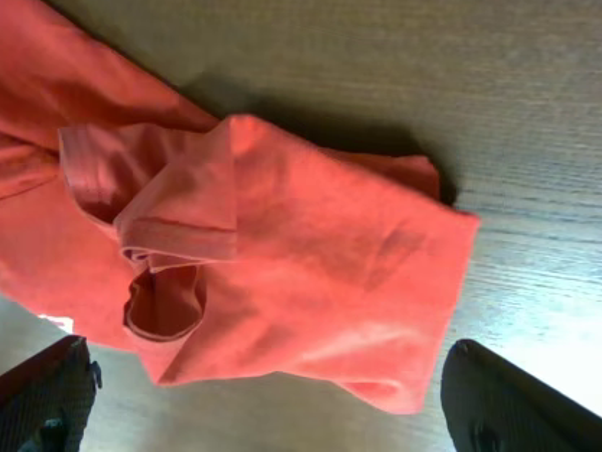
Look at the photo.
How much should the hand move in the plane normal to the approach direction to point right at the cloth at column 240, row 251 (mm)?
15 to the left, 59 down

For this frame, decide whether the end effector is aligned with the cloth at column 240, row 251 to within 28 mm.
Nope.

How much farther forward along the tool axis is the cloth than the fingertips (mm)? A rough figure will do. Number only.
138

